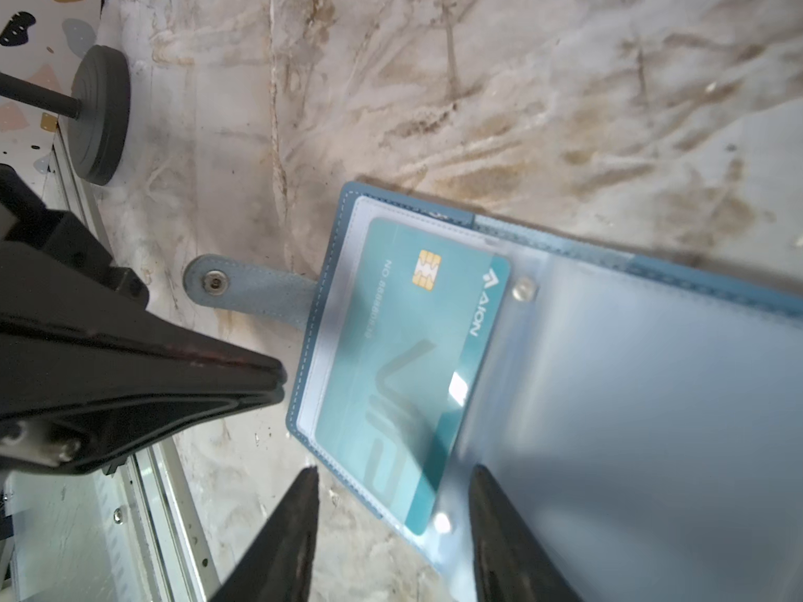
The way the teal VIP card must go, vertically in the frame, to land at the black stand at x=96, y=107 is up.
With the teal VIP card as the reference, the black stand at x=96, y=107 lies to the left in the picture.
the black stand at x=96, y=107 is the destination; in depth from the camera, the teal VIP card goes farther
